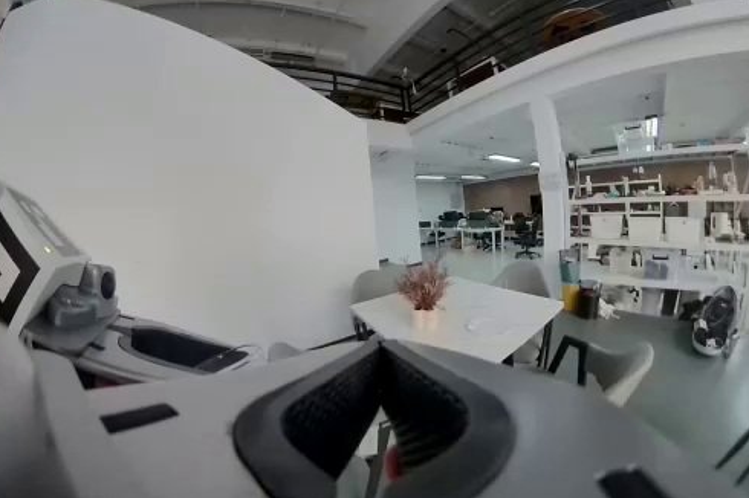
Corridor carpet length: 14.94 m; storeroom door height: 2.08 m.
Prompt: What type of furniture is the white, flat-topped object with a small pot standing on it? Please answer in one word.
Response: Table

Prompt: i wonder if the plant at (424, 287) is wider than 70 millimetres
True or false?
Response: true

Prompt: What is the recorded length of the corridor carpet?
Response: The recorded length of the corridor carpet is 14.94 m.

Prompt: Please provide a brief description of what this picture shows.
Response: The picture shows an open indoor workspace with tables, chairs, cluttered shelving and an upper level with a railing, viewed past grey and black equipment in the foreground.

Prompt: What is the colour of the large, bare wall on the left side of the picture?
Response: The wall is white.

